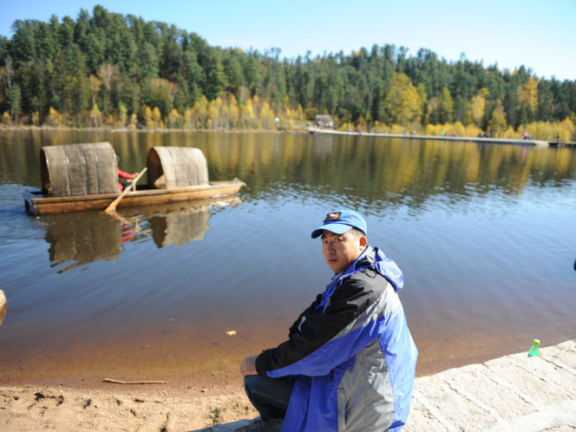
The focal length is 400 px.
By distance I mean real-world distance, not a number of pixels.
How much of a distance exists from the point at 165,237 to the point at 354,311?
467 inches

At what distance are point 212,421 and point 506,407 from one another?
3.18 metres

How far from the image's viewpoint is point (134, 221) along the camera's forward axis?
50.1ft

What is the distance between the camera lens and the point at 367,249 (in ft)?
9.80

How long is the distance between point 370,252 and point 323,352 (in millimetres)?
806

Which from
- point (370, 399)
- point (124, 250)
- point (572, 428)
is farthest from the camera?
point (124, 250)

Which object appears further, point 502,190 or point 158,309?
point 502,190

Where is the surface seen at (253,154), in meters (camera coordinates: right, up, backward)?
(-3.59, 6.44, -41.90)

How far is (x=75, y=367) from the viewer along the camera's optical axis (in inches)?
248

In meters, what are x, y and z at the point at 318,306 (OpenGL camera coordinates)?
(0.23, -0.66, -2.89)

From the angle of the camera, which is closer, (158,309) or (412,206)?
(158,309)

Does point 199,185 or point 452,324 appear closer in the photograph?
point 452,324

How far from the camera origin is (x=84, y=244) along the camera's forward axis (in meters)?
12.5

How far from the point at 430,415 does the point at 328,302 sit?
2002 millimetres

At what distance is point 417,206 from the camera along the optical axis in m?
18.8

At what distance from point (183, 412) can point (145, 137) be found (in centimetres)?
6822

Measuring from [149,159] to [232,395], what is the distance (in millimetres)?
16194

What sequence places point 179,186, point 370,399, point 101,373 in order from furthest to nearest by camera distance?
1. point 179,186
2. point 101,373
3. point 370,399

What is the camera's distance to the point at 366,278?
2606 mm

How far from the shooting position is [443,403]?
399 centimetres

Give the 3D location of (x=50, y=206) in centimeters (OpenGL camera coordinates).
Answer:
(-882, 34, -1507)

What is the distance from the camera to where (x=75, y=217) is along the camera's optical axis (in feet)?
50.1

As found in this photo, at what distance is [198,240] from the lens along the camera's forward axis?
519 inches
